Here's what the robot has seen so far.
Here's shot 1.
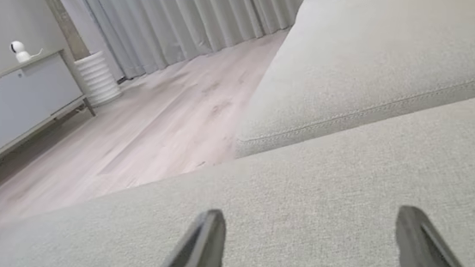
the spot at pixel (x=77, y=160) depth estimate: 2.34 m
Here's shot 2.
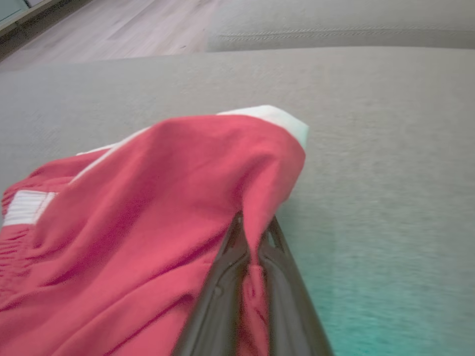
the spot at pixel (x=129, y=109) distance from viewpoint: 0.23 m
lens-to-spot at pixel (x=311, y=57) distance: 0.25 m
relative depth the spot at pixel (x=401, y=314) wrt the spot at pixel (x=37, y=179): -0.05 m
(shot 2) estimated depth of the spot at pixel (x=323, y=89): 0.20 m
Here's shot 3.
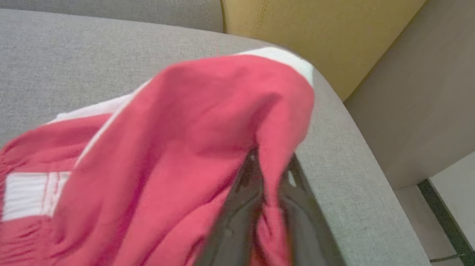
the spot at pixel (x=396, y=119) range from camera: 0.49 m
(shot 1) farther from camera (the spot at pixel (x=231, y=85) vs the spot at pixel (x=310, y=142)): the spot at pixel (x=231, y=85)
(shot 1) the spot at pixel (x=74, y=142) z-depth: 2.73 m
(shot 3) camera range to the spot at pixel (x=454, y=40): 0.38 m
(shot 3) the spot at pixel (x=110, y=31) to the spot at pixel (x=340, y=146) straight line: 0.25 m
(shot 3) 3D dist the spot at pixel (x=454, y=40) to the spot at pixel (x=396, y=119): 0.17 m
